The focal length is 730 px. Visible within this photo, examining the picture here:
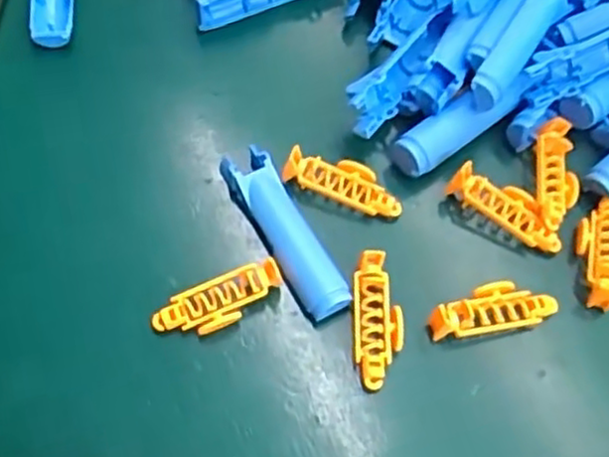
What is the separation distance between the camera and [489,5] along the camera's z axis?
12.15 inches

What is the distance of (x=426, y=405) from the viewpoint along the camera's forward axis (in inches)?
10.22

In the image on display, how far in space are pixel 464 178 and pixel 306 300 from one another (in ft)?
0.268

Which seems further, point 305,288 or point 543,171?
point 543,171

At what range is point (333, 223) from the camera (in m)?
0.300

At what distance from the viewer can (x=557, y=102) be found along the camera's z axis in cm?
30.7

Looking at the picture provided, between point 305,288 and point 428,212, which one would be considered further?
point 428,212

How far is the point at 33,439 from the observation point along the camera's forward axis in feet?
0.802

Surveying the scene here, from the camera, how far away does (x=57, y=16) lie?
0.325 meters

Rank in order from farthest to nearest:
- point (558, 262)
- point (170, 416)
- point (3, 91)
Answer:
point (3, 91), point (558, 262), point (170, 416)

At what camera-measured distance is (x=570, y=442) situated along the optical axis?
25.9 centimetres

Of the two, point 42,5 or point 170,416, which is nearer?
point 170,416

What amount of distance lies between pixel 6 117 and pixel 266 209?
0.132 meters

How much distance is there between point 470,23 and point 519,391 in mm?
152

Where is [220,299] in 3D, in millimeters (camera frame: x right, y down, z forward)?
(-31, 26, 266)

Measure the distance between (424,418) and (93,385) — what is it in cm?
11.8

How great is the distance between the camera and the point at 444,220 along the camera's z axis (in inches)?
12.02

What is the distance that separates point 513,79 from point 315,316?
0.126 m

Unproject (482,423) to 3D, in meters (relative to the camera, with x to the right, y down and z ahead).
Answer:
(0.063, 0.069, 0.258)

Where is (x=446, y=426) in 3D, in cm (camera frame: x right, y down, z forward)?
(5.0, 7.0, 25.7)

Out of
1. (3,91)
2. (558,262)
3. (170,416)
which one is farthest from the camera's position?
(3,91)

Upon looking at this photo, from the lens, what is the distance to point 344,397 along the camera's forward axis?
0.850 ft
